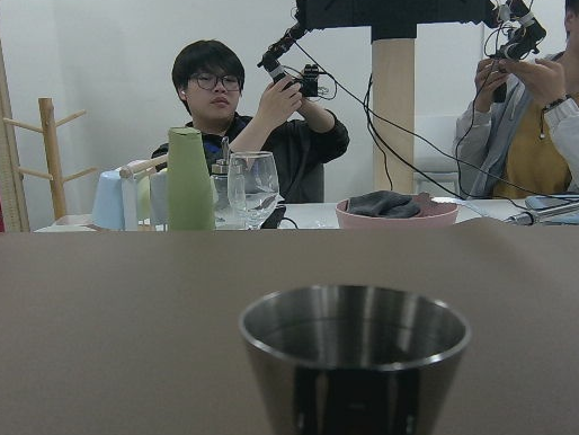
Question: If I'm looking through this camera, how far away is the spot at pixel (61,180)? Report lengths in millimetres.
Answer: It's about 1070 mm away.

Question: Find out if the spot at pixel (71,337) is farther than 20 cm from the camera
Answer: Yes

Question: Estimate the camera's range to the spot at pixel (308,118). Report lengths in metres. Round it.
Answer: It's roughly 1.49 m from the lens.

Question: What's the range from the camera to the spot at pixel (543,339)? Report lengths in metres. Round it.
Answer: I'd say 0.36 m.

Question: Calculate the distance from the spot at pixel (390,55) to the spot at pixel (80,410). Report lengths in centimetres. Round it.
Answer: They're about 107 cm apart.

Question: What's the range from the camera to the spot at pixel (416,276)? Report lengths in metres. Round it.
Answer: Roughly 0.49 m.

